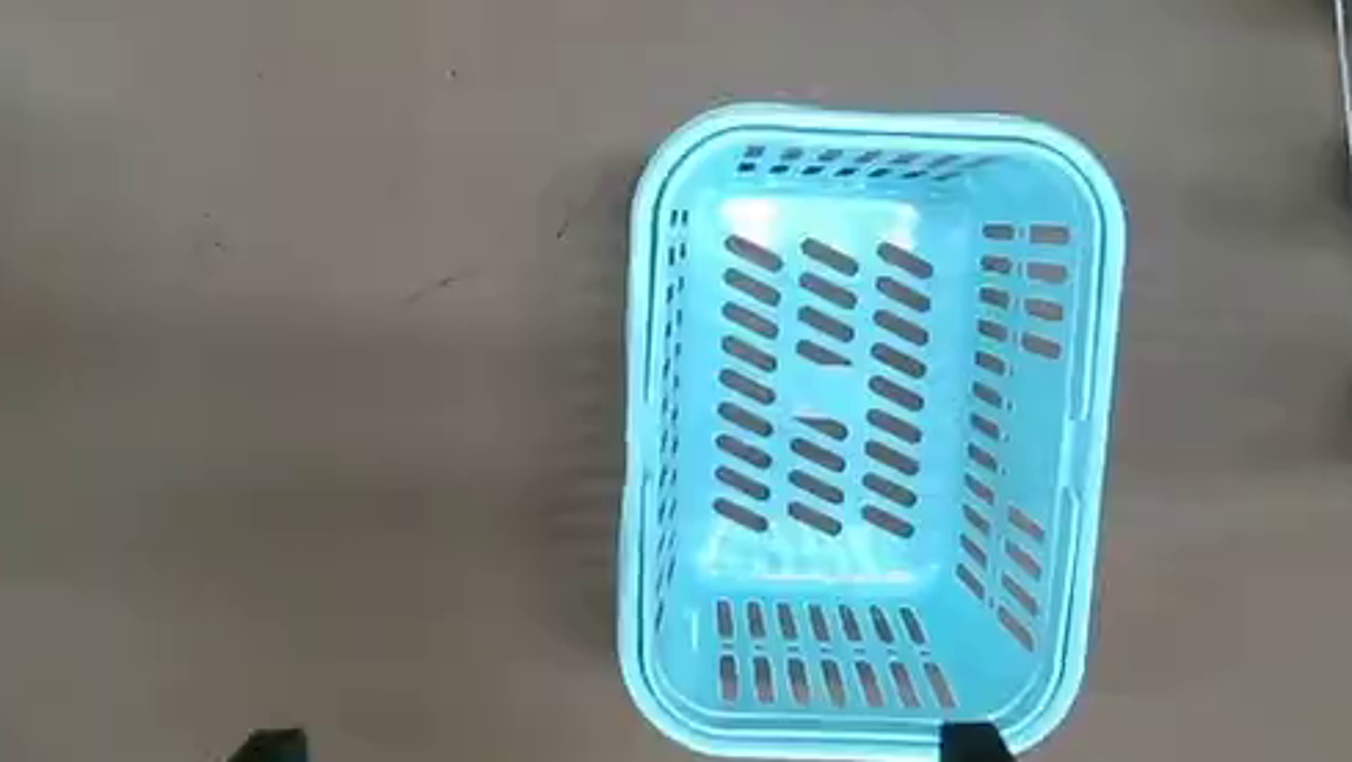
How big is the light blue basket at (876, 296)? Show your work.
Real size ≈ 26.9 cm
Edge pixels: (860, 756), (881, 116)
Size in pixels = √((881 - 860)² + (756 - 116)²) = 640 px
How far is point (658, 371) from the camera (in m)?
0.444
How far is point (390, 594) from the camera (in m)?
0.600
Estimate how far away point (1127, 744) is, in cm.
61.9
